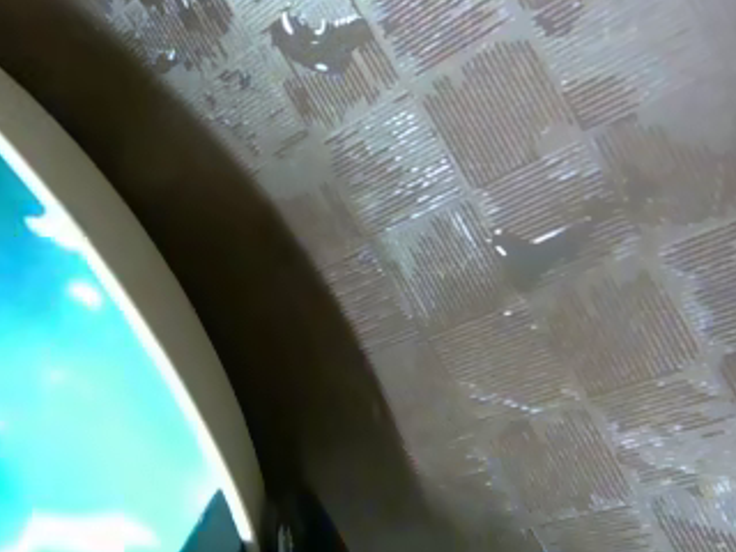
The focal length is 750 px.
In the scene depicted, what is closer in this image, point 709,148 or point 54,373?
point 709,148

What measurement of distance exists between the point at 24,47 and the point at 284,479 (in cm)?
6.5

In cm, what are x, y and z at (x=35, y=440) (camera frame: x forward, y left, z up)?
(10.9, 5.1, -2.5)

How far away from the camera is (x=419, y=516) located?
94mm

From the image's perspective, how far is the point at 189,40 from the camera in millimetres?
81

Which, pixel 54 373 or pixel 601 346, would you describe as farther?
pixel 54 373

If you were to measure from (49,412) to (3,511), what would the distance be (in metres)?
0.025

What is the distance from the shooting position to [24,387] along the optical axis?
0.106 m

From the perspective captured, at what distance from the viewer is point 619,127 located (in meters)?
0.072

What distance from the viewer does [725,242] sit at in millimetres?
73

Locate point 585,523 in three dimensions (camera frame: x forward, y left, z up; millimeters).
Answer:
(88, -24, -27)

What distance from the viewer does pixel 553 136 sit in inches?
2.90

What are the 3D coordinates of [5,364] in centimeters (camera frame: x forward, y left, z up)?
(10.6, 5.4, -1.3)

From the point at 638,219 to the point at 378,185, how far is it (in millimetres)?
25

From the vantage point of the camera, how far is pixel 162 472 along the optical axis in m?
0.103

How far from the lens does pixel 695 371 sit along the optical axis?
0.078 metres

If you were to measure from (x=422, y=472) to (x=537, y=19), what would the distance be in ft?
0.173

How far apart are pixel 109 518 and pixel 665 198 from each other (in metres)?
0.088

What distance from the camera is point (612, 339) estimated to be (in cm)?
7.9

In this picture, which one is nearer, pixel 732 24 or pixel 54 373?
pixel 732 24
